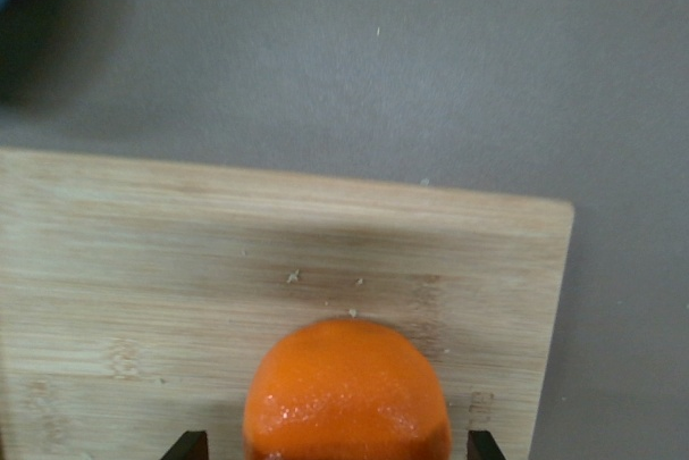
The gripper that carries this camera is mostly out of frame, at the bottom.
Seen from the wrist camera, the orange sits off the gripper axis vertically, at 17 millimeters up.
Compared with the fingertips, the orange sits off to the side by 4 millimeters right.
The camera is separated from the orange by 132 millimeters.
